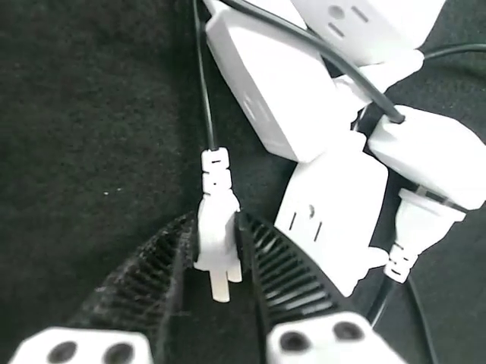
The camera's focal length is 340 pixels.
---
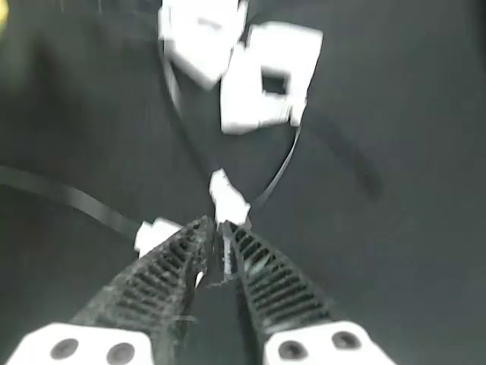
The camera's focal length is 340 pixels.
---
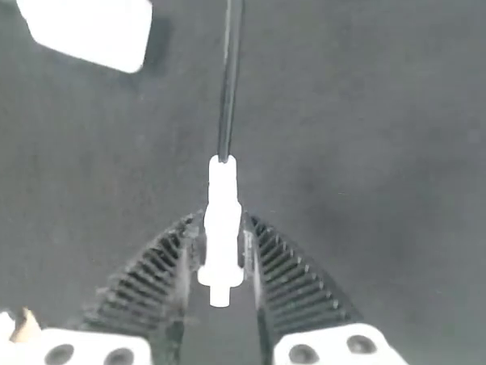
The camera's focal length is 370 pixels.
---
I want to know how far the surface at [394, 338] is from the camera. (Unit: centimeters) 29.2
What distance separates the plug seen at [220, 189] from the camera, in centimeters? 12.5
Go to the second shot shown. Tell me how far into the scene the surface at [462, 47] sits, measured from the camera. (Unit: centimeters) 36.6
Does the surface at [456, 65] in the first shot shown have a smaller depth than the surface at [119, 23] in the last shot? yep
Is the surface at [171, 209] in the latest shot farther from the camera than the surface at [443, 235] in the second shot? nope
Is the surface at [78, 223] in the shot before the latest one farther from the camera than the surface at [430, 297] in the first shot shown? yep
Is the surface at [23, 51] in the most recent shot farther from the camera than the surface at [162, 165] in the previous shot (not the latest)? nope
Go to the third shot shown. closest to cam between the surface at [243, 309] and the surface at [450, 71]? surface at [450, 71]
